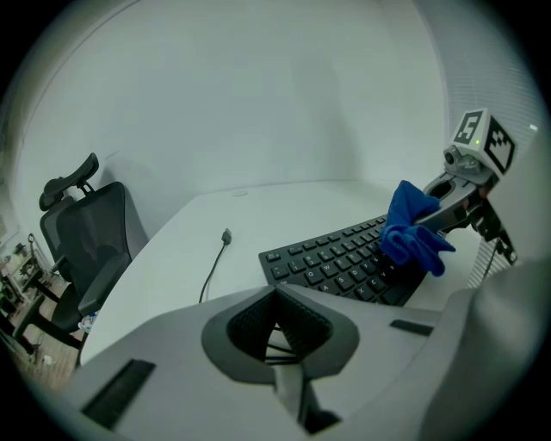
> what is distance of the spot at pixel [233, 254] to the camera
(A) 18.8 cm
(B) 5.4 cm
(C) 10.0 cm
(D) 2.9 cm
A
> The spot at pixel [218, 201] is less than 70 cm from camera, true?
(A) No
(B) Yes
B
> From the camera's point of view, is the spot at pixel [288, 282] or the spot at pixel [321, 129] farther away?
(A) the spot at pixel [288, 282]
(B) the spot at pixel [321, 129]
B
> From the camera's point of view, which is nearer: the spot at pixel [384, 185] or the spot at pixel [196, 257]?
(A) the spot at pixel [196, 257]
(B) the spot at pixel [384, 185]
A
> In this picture, how far from the camera is the spot at pixel [162, 261]?
(A) 17.4 cm
(B) 26.8 cm
A
